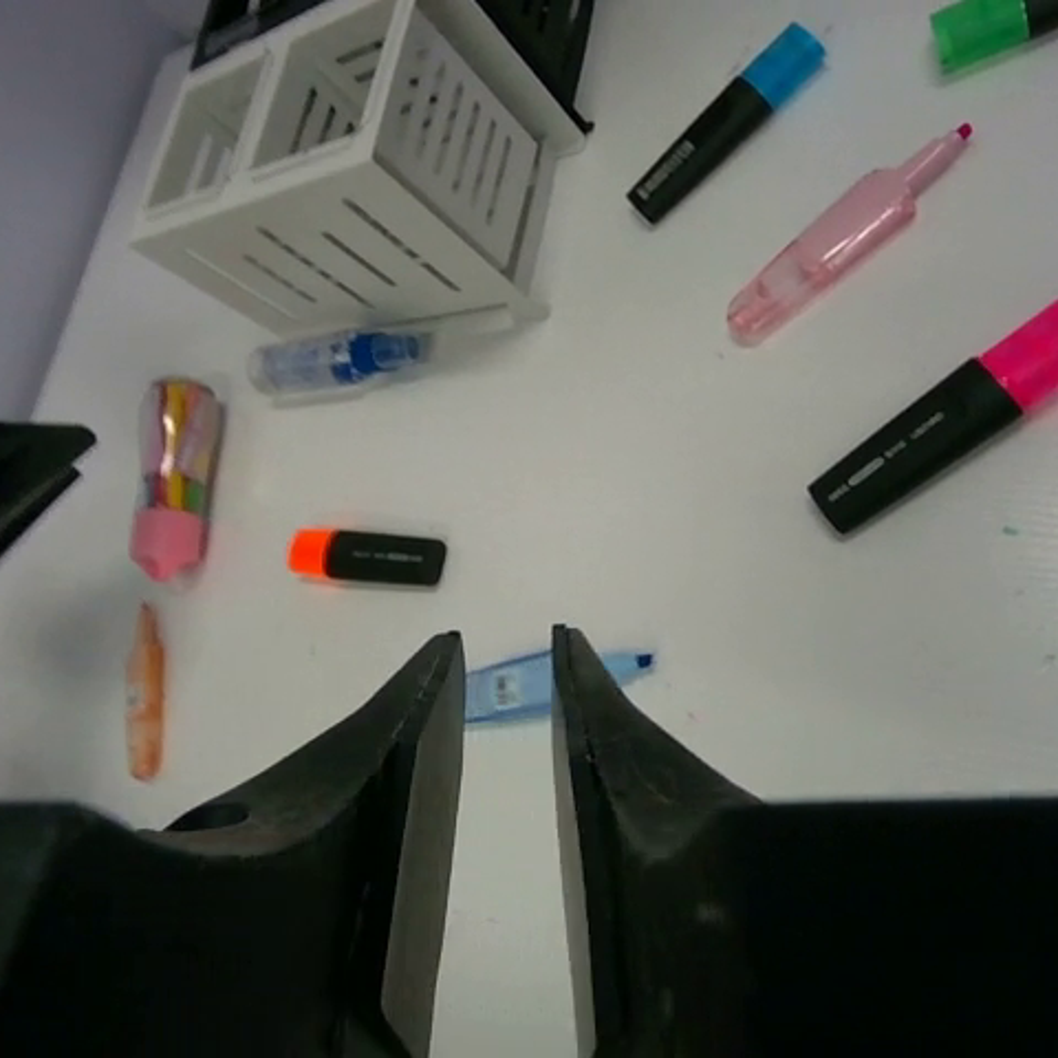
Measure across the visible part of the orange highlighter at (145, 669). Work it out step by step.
True size ≈ 11.4 cm
Endpoints: (145, 605), (145, 779)
Apparent size = 779 - 605 = 174 px
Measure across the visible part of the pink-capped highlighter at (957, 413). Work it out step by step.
True size ≈ 2.5 cm
Endpoints: (937, 384), (979, 444)
Apparent size = √((979 - 937)² + (444 - 384)²) = 73 px
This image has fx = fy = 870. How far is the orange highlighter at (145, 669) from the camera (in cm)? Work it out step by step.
Depth = focal length · true size / apparent size = 870 · 11.4 / 174 = 57.0 cm
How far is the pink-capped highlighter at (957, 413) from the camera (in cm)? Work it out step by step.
Depth = focal length · true size / apparent size = 870 · 2.5 / 73 = 29.8 cm
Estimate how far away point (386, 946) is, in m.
0.068
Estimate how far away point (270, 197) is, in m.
0.383
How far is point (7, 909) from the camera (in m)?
0.031
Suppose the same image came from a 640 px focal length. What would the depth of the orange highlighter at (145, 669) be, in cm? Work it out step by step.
Depth = focal length · true size / apparent size = 640 · 11.4 / 174 = 41.9 cm
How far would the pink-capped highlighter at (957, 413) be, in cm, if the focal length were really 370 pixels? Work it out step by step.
Depth = focal length · true size / apparent size = 370 · 2.5 / 73 = 12.7 cm
